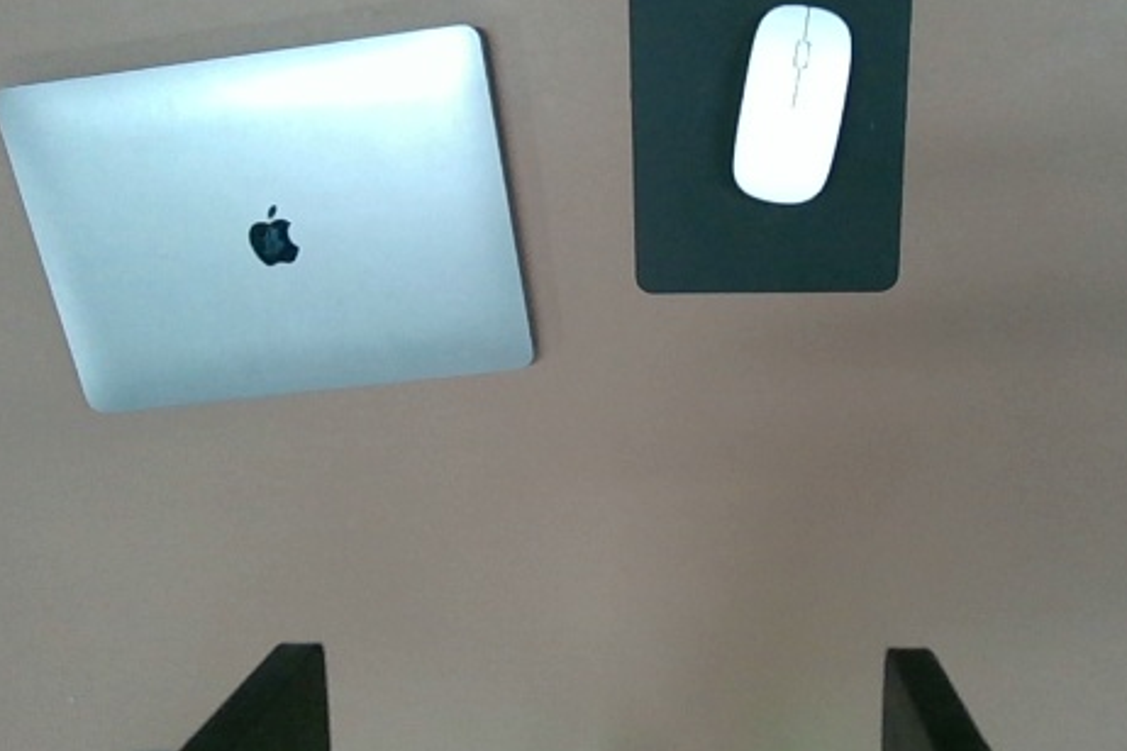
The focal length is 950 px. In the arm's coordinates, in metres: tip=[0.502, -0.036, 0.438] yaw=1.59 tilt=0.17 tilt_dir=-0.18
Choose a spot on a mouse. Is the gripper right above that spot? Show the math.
Mouse: pixel (791, 101)
Going straight down, the gripper lands at: (670, 259)
Offset right in the image ≈ 0.072 m
Offset up in the image ≈ 0.096 m
Image right, in the arm's axes = (cos(yaw), sin(yaw)) = (cos(1.59), sin(1.59)) = (-0.019, 1.000)
Image up, in the arm's axes = (-sin(yaw), cos(yaw)) = (-1.000, -0.019)
Move = offset right * image right + offset up * image up = 0.072 * (-0.019, 1.000) + 0.096 * (-1.000, -0.019) = (-0.097, 0.070) m
Goal = tip + move = (0.502, -0.036) + (-0.097, 0.070) = (0.405, 0.034) m
Distance to move = sqrt((-0.097)^2 + 0.070^2) = 0.120 m
Lined up (within 0.02 m)? 0.120 >= 0.02, so no
